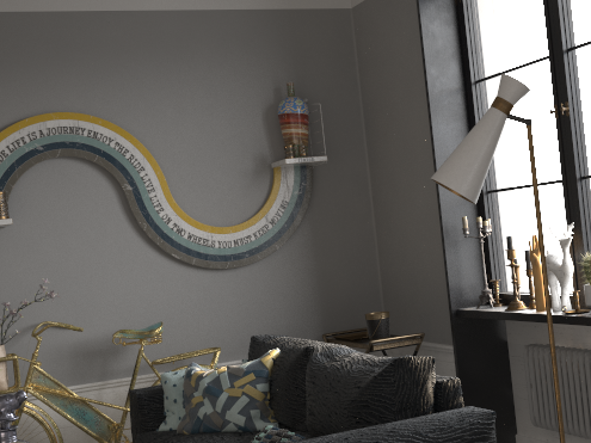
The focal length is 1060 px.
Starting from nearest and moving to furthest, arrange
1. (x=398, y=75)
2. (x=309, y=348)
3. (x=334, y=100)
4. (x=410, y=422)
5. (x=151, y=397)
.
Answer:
(x=410, y=422) < (x=309, y=348) < (x=151, y=397) < (x=398, y=75) < (x=334, y=100)

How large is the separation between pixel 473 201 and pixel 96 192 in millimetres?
3165

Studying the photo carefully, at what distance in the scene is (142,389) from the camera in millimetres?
5447

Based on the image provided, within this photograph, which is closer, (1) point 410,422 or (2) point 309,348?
(1) point 410,422

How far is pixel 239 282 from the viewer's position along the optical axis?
20.3ft

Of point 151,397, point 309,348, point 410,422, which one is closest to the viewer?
point 410,422

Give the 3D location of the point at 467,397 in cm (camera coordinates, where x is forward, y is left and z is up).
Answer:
(553, -91, -93)

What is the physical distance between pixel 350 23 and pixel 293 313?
1804 millimetres

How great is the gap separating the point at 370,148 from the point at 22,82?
6.61 feet

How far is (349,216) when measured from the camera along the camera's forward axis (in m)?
6.41

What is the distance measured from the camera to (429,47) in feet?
18.2

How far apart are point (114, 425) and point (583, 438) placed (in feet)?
7.92

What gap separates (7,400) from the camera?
326 cm

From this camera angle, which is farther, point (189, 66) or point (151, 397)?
point (189, 66)

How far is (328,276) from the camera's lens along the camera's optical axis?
250 inches

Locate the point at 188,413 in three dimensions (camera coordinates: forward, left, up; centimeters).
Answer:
(497, 49, -89)

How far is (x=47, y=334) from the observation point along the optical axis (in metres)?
5.81

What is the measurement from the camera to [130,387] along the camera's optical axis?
18.8ft

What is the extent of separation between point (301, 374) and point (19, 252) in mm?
1922

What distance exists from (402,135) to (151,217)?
1481 millimetres

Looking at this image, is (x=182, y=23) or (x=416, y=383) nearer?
(x=416, y=383)

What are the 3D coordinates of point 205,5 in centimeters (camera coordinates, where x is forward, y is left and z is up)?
(619, 51, 125)

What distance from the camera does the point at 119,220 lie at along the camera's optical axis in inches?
235
